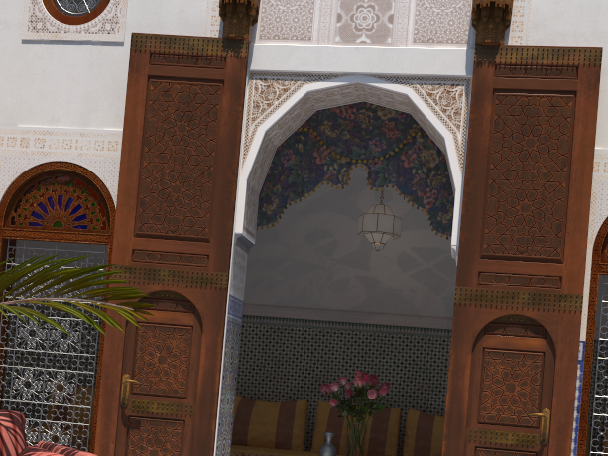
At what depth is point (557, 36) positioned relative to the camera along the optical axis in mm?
4219

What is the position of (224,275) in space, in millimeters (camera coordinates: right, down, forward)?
(-379, 227, 4200)

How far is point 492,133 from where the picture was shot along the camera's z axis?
13.5 feet

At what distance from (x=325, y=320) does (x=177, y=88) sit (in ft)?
8.47

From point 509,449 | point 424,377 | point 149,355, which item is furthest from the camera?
point 424,377

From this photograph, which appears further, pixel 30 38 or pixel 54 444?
pixel 30 38

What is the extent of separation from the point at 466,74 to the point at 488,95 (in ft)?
0.54

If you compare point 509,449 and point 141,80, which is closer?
point 509,449

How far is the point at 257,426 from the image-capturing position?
6.12 m

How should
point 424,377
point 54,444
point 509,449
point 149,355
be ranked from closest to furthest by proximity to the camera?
point 54,444 → point 509,449 → point 149,355 → point 424,377

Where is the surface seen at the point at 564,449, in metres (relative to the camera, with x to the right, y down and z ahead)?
(1.17, 0.98, 3.75)

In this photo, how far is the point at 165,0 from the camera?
4612 mm

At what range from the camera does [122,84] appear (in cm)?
457

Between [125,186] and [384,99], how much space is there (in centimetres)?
134

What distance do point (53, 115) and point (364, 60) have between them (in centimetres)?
159

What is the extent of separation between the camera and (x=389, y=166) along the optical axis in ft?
14.9

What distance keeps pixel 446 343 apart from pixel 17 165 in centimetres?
322

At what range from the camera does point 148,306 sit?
3.53 m

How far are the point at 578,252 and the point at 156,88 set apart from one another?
216cm

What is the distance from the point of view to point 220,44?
443cm

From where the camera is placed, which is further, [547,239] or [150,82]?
[150,82]

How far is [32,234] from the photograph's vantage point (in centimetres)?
449

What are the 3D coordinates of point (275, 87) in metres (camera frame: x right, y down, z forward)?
(-0.14, -0.67, 4.41)
